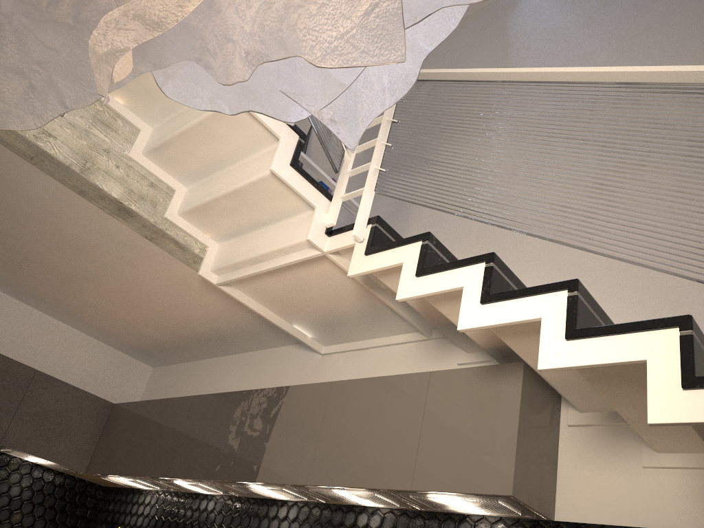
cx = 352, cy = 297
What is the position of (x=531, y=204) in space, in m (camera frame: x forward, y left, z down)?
(1.99, -0.59, -0.30)

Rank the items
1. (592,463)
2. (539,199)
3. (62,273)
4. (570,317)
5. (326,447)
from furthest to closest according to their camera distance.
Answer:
(62,273)
(326,447)
(592,463)
(539,199)
(570,317)

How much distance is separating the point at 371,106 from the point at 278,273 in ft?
7.70

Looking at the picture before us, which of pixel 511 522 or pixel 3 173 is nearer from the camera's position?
pixel 511 522

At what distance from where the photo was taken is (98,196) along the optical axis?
2.96 m

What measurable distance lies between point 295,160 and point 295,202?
23cm

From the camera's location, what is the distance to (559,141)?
2050 millimetres

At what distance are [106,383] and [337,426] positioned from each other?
2.74 m

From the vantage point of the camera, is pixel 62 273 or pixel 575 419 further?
pixel 62 273

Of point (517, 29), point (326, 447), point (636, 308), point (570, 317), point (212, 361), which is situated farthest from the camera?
point (212, 361)

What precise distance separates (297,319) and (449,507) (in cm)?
145

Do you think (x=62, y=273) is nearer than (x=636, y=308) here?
No

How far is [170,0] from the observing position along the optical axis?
0.54m

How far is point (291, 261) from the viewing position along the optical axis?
288 centimetres

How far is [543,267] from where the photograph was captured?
3.05 meters

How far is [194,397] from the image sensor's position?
3854 millimetres

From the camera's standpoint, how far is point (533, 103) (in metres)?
2.23

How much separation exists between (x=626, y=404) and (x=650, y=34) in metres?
2.43

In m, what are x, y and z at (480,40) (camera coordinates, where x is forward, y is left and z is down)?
(4.44, -0.94, -1.87)

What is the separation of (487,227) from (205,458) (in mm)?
2065

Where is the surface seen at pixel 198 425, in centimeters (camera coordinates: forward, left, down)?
(367, 93, 77)

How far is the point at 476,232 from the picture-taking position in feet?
11.4

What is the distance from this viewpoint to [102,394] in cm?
484
